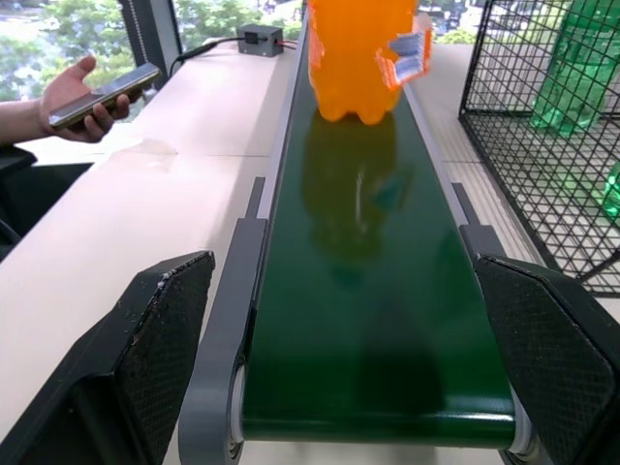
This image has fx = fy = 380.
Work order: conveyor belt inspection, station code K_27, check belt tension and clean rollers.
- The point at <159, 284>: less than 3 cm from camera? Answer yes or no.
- No.
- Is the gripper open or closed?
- It is open.
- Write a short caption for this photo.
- An orange item rides a green conveyor belt in front of an open gripper.
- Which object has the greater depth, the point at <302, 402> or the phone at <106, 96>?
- The phone at <106, 96>.
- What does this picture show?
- A gripper's two dark jaws are spread at the near end of a green conveyor belt carrying an orange object, with a hand holding a phone on the left and green bottles in a black wire basket on the right.
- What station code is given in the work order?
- The station code is K_27.
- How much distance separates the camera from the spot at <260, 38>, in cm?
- 56.0 cm.
